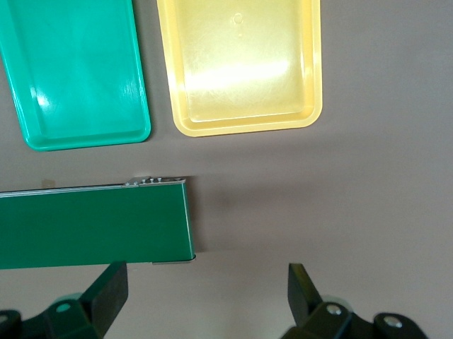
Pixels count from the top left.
> Is the gripper currently to the right of the conveyor belt at (92, 224), so that it must move left? Reply YES or NO.
YES.
> Operator here: in the gripper camera, should I jog up or down to aim at the yellow tray at (241, 67)? Tell me briefly.
Shift up, then it points at the yellow tray at (241, 67).
> Relative to the gripper, how far over to the left or right is the yellow tray at (241, 67)? Tell me briefly.
For the yellow tray at (241, 67): 1.5 in to the right.
> What's the along-axis gap between the gripper tips and the yellow tray at (241, 67)? Tell me briefly.
14.0 in.
> Is the conveyor belt at (92, 224) beyond where the jaws end up after a 30 in advance along their pointing direction? Reply YES or NO.
NO.
